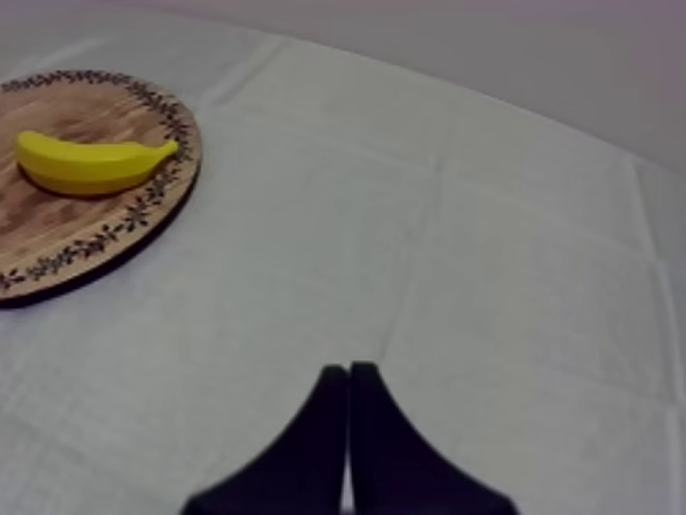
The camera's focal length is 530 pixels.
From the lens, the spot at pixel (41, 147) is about 334 millimeters away.
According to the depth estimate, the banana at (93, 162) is 334 millimeters from the camera.
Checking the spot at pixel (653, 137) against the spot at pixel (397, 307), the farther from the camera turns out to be the spot at pixel (653, 137).
